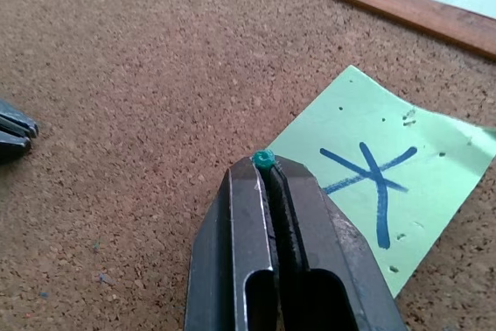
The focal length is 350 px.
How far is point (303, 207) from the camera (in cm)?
7.2
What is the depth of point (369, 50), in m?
0.135
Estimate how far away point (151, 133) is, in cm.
12.6
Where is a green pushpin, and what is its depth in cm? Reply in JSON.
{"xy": [264, 157], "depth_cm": 10.0}
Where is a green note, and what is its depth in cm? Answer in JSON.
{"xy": [398, 165], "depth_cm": 10.5}
